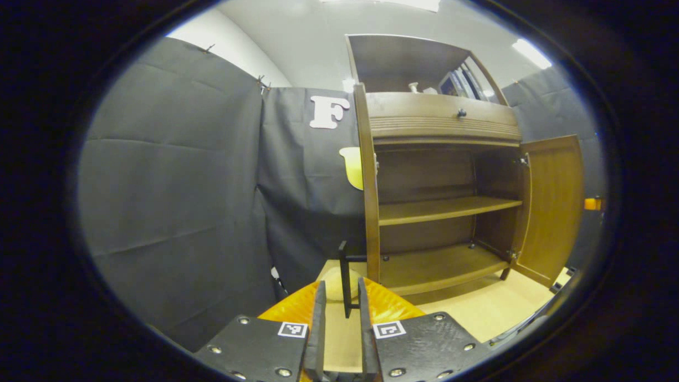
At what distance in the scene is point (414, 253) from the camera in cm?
79.1

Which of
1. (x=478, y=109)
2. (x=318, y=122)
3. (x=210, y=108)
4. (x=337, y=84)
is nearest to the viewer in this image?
(x=478, y=109)

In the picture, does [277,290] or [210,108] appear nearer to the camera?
[210,108]

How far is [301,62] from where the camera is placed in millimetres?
1659

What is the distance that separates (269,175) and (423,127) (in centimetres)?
82.0

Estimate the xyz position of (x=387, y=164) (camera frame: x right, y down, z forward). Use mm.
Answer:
(214, -135, 767)

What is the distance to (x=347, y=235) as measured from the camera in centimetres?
102.8

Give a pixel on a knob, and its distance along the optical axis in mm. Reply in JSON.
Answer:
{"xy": [461, 113], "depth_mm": 386}

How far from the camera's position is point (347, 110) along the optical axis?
4.004 ft

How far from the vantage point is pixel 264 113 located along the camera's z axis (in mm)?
1008

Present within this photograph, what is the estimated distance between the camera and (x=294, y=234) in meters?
0.989

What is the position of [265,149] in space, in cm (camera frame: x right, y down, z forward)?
(-43.8, -27.9, 95.6)

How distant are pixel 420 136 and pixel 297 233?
0.867m

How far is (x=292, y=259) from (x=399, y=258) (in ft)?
2.040

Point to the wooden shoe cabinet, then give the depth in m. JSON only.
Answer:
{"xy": [439, 122], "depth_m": 0.401}

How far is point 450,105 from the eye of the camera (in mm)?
394

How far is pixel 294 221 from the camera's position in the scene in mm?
986

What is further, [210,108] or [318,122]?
[318,122]

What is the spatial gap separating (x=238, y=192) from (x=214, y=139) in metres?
0.310
